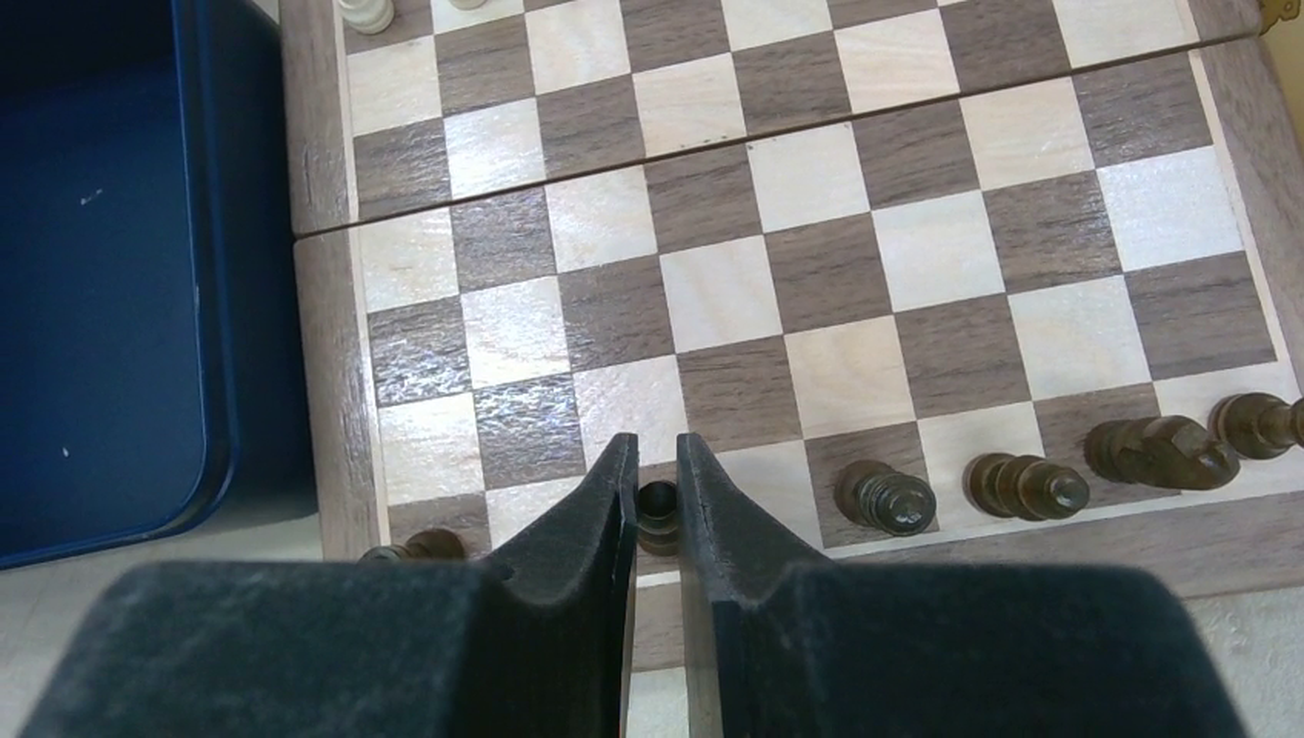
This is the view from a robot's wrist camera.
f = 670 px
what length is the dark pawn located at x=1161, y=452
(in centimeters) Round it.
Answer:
4 centimeters.
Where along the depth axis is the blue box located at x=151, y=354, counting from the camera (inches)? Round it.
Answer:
9 inches.
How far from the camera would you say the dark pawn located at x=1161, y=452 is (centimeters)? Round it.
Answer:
14 centimeters.
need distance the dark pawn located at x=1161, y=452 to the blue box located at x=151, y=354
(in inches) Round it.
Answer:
12 inches.
